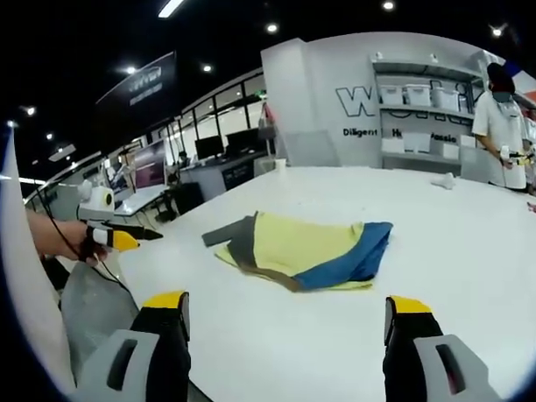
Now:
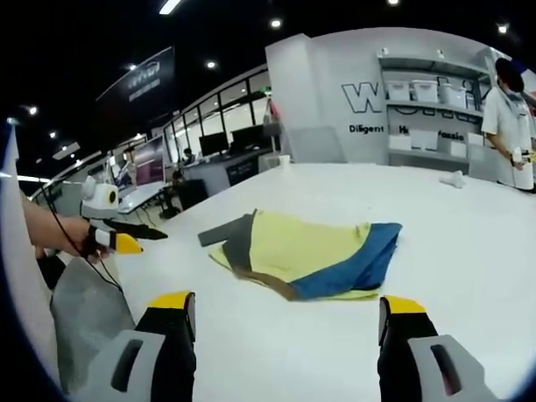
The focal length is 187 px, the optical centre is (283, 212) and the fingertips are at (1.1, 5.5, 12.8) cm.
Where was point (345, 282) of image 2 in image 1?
[342, 275]
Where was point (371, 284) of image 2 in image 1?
[366, 275]
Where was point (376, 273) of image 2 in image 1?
[369, 267]
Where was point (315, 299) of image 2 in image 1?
[316, 289]
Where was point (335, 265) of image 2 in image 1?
[333, 260]
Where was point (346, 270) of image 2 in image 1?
[343, 264]
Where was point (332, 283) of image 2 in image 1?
[331, 275]
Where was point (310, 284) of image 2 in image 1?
[311, 277]
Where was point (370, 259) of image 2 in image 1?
[364, 254]
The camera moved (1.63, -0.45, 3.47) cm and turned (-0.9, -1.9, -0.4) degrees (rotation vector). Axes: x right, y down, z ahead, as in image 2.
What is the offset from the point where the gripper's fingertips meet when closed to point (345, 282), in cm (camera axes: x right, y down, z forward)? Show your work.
Match in image 1: (342, 275)
Lens distortion: small
With the camera's turn undone = (342, 275) rotated by (0.9, 1.9, 0.4) degrees = (348, 273)
Shift in y = 273 − 282 = -9 px, too small to triangulate
Depth ≈ 27.4 cm
Right of the camera ≈ 9.9 cm
Down from the camera ≈ 11.4 cm
From the fingertips = (right, down, depth) − fingertips = (9.9, 11.4, 27.4) − (1.1, 5.5, 12.8) = (8.8, 5.9, 14.6) cm
Between the fingers? no
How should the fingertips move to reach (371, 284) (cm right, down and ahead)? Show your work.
Match in image 1: (366, 275)
Lens distortion: too large to triangulate
Depth ≈ 26.0 cm
Right of the camera ≈ 14.1 cm
Down from the camera ≈ 11.6 cm
From the fingertips = (right, down, depth) − fingertips = (14.1, 11.6, 26.0) − (1.1, 5.5, 12.8) = (13.0, 6.1, 13.2) cm
Between the fingers? no
